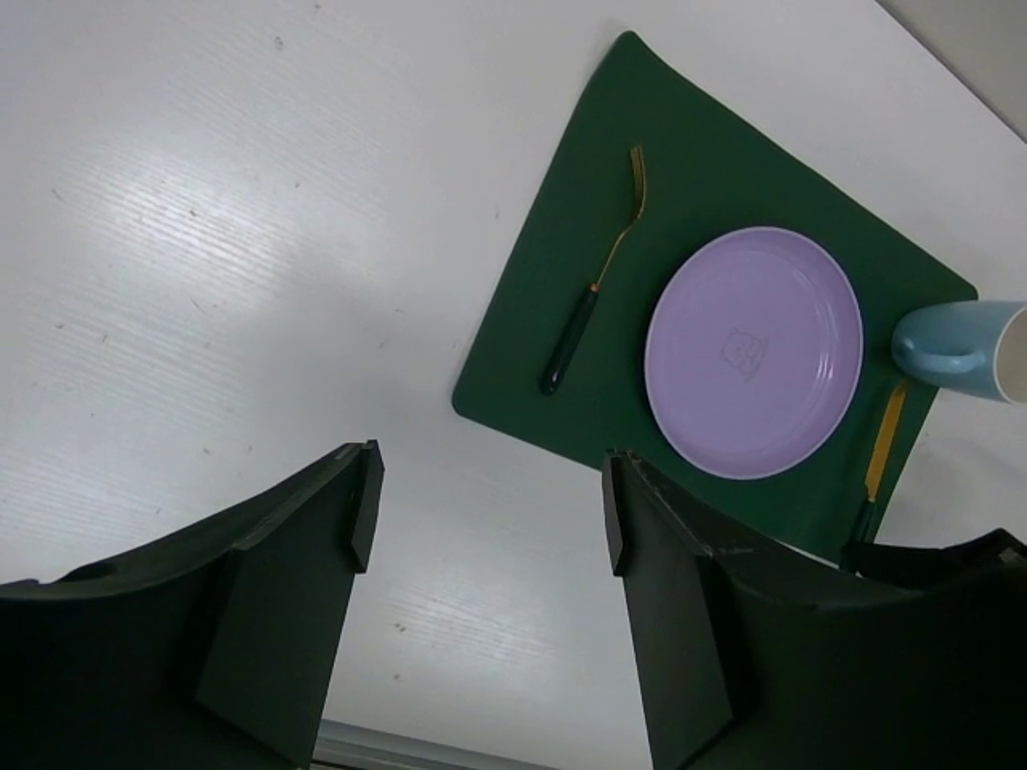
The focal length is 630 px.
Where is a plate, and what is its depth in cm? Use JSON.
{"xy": [755, 345], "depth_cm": 51.5}
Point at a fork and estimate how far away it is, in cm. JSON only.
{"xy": [575, 328], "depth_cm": 46.7}
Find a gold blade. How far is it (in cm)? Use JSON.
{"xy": [896, 400], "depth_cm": 58.3}
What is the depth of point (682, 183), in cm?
47.8
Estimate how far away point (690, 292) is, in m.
0.486
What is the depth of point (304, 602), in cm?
10.7
